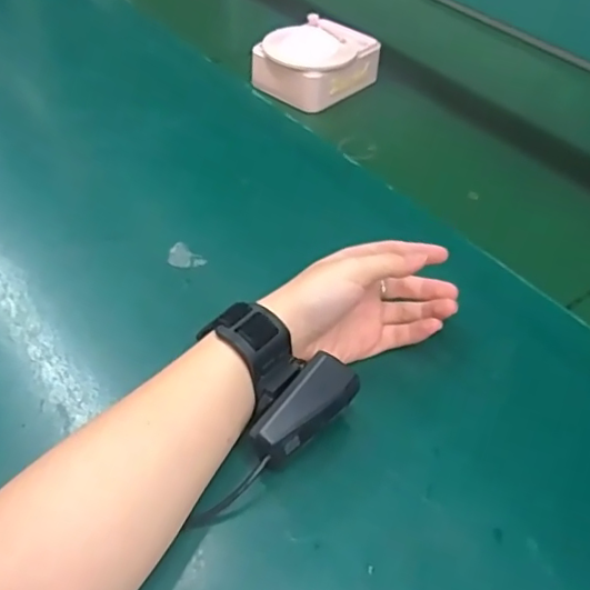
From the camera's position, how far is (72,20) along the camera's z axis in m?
1.195

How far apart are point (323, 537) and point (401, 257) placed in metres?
0.177

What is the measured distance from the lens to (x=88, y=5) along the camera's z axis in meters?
1.189

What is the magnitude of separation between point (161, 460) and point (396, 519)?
137 mm

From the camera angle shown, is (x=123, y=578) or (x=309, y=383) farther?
(x=309, y=383)

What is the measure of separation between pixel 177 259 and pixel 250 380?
166 mm

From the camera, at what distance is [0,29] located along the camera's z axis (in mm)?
1149

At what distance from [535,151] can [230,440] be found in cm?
50.0

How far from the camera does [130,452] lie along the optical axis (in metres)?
0.299

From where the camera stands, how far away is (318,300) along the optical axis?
0.377 meters

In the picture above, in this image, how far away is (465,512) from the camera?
346 mm

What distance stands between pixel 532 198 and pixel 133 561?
478 millimetres

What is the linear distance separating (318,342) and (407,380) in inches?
2.64

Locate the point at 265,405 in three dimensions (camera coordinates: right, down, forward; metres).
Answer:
(-0.017, 0.064, 0.358)

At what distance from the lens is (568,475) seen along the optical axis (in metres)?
0.372

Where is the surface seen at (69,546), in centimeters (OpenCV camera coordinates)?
(-9.8, 10.9, 26.5)

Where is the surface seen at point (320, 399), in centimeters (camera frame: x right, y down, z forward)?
(1.5, 6.0, 35.6)

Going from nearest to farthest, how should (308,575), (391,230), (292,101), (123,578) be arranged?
1. (123,578)
2. (308,575)
3. (391,230)
4. (292,101)

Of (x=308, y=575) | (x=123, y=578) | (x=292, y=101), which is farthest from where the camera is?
(x=292, y=101)

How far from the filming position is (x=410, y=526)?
34.1cm

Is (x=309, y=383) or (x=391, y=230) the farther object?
(x=391, y=230)

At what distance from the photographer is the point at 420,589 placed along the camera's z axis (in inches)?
12.42
